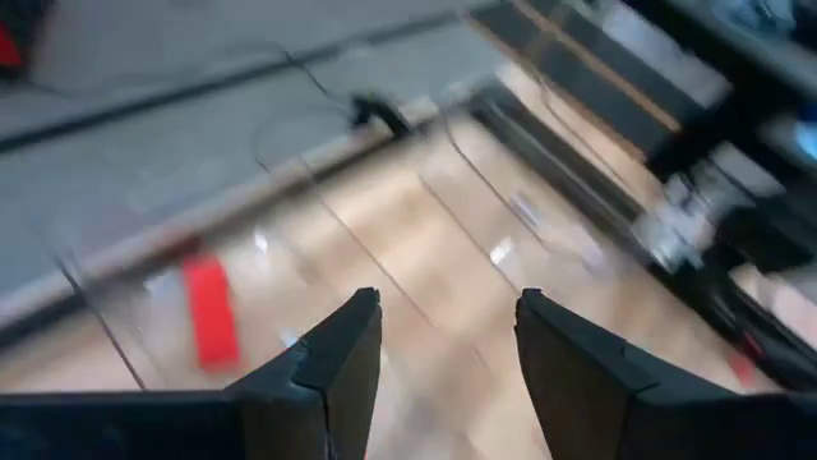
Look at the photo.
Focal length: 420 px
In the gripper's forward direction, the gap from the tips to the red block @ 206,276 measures 0.213 meters.
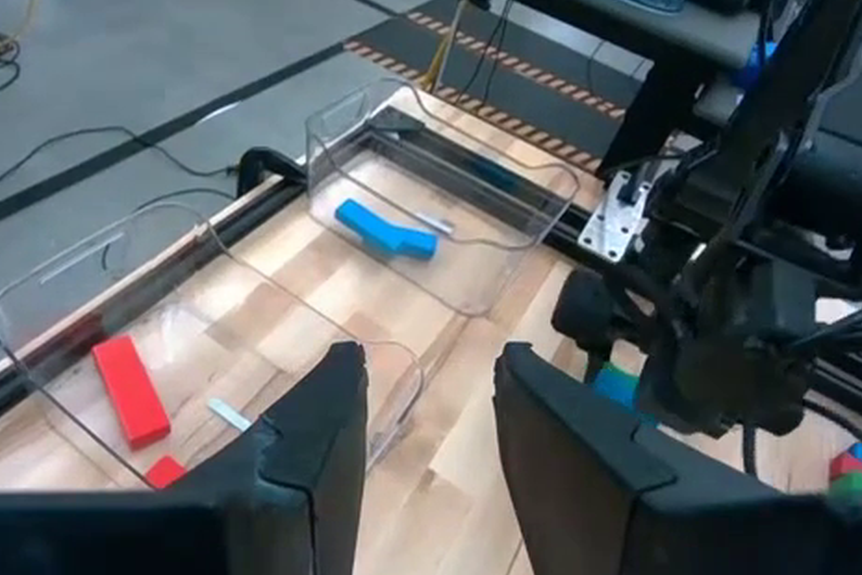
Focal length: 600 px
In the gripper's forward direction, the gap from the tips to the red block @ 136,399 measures 0.284 meters.
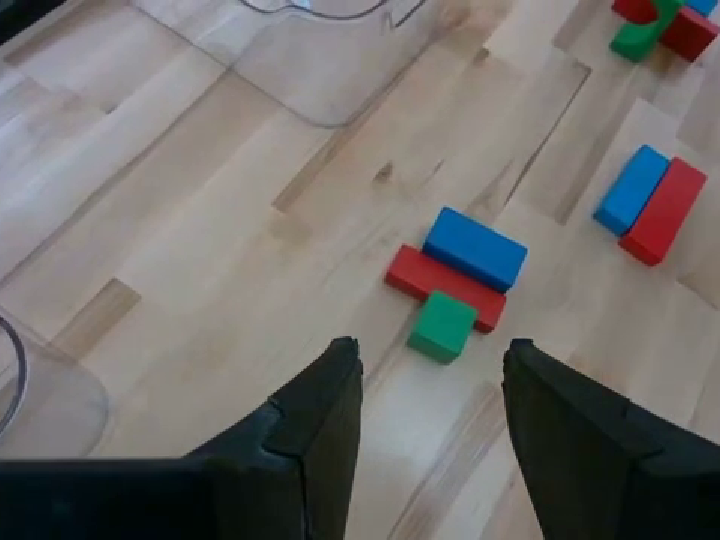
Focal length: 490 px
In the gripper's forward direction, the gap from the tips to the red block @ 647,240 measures 0.229 meters.
